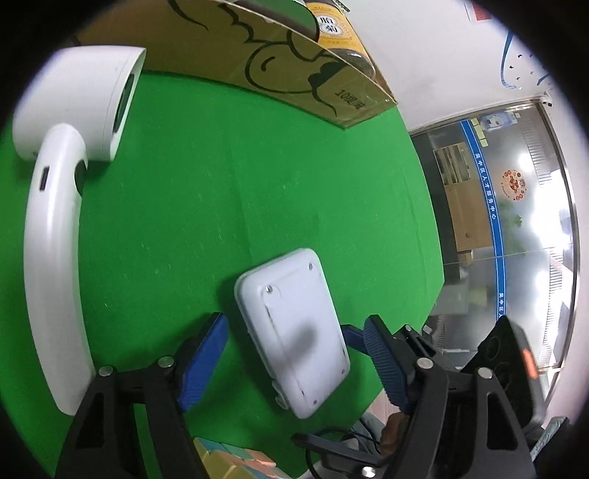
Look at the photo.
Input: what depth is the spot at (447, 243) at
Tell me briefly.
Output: Estimated at 1919 millimeters.
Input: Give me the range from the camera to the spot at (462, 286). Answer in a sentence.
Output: Its depth is about 1844 millimeters.
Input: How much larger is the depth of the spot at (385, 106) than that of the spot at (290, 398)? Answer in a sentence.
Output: The spot at (385, 106) is farther by 78 millimeters.
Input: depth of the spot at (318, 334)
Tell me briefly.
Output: Approximately 137 millimeters.
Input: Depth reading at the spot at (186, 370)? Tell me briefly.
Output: Close to 67 millimeters.
